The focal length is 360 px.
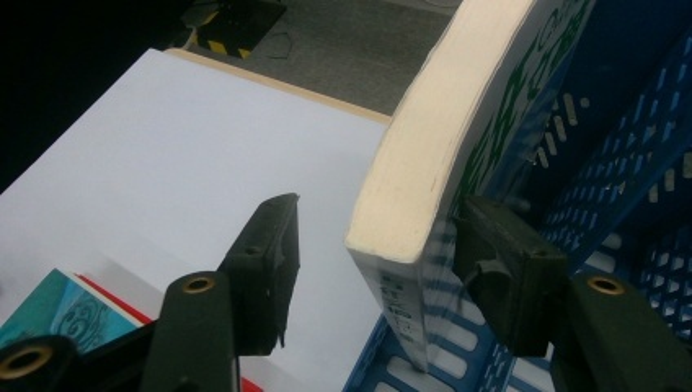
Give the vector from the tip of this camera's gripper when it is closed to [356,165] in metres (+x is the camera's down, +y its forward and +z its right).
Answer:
(-0.041, 0.285, 0.004)

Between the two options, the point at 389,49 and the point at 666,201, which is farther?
the point at 389,49

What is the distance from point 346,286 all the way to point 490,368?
0.137 metres

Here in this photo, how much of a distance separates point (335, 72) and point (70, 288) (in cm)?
118.3

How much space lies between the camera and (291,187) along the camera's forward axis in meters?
0.396

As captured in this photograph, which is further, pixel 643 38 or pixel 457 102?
pixel 643 38

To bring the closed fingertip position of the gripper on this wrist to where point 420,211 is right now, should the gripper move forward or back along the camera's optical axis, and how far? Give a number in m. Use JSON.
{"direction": "back", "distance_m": 0.037}

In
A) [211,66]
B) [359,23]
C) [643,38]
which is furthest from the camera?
[359,23]

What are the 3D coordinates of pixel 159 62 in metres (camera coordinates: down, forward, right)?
(-0.199, 0.525, -0.278)

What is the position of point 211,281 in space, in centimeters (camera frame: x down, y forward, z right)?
(1.6, 6.7, -2.6)

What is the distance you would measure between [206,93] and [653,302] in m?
0.519

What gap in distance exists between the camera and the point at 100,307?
312mm

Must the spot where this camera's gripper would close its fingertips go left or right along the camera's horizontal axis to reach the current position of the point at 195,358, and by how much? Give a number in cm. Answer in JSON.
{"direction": "left", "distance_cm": 3.0}

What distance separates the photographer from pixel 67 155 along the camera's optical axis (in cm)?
46.5

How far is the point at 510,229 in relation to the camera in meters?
0.079

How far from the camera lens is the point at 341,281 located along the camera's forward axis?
34.0cm

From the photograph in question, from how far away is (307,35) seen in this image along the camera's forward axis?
4.801 ft

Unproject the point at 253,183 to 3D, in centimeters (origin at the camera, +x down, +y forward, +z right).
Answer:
(-1.4, 40.5, -10.5)

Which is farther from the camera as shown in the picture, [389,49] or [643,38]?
[389,49]

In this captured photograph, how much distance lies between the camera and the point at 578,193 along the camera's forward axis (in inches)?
9.55

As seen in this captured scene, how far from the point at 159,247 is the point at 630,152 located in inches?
16.14

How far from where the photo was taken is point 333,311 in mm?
329

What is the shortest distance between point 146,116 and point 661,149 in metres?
0.528

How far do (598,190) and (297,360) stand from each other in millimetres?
263

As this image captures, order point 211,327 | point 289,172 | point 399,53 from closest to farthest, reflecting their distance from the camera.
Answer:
point 211,327 → point 289,172 → point 399,53

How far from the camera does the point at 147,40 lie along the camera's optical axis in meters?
1.383

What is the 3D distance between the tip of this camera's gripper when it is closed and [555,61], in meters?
0.135
